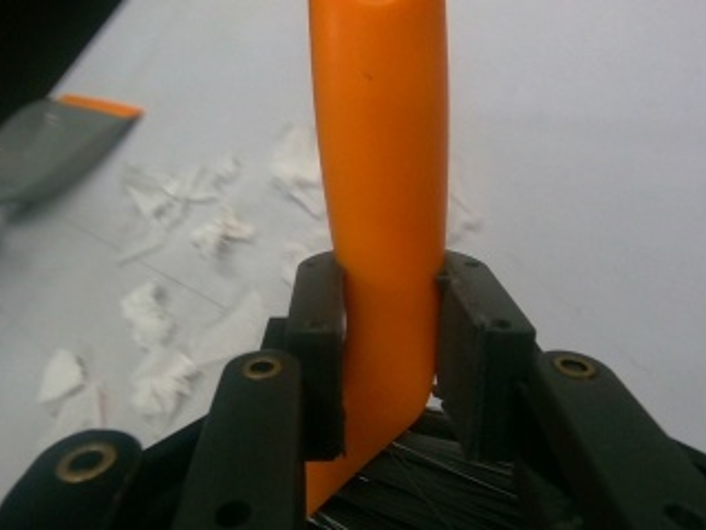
At which pixel can you see an orange handle, and how far away, in centimeters? (382, 221), 9 cm
How much depth separates the point at (552, 374) from the point at (486, 239)? Roughly is fine. Approx. 17 cm.
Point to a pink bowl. Not in view.
What's the distance between the point at (702, 54) and the point at (647, 239)? Roughly is fine. Approx. 11 cm.
Any bristles in view? Yep.
